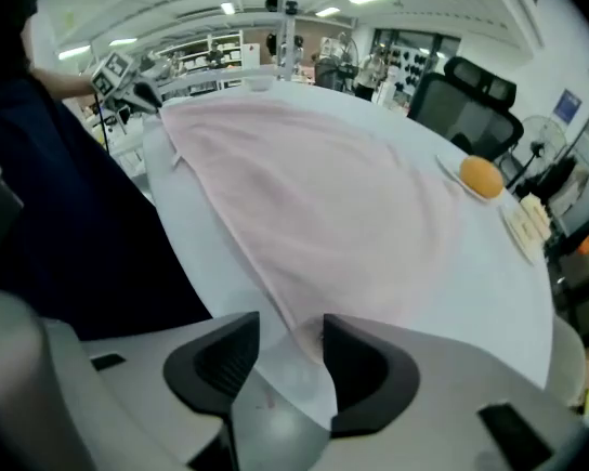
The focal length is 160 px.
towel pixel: [323, 198]
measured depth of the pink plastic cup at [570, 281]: Can't see any pink plastic cup.
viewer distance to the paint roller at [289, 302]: Paint roller not visible.
